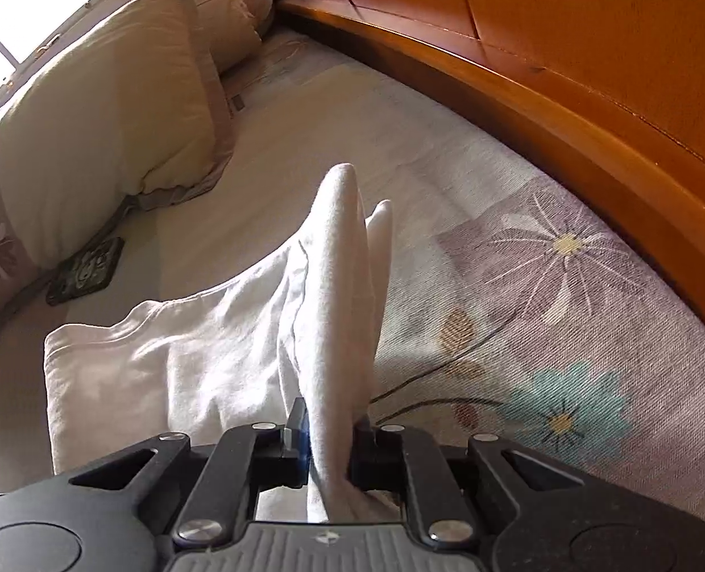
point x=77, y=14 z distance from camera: 1625 mm
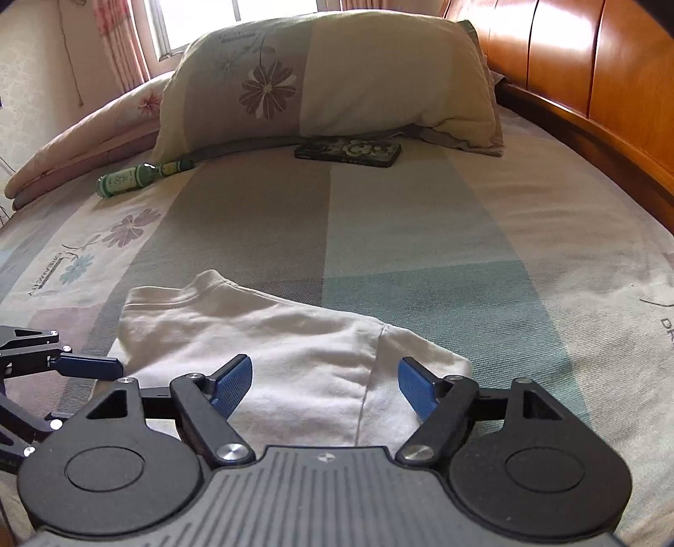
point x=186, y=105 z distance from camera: 481 mm
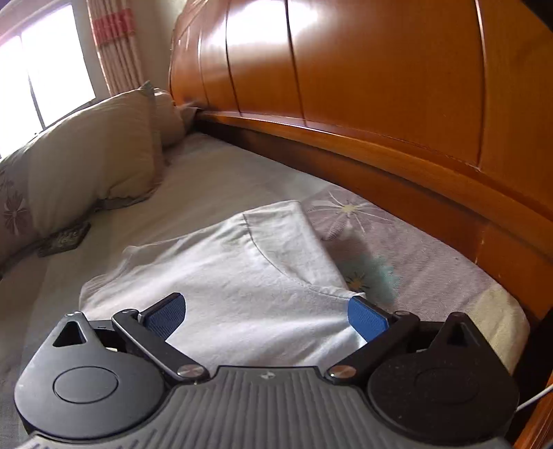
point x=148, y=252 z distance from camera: 272 mm
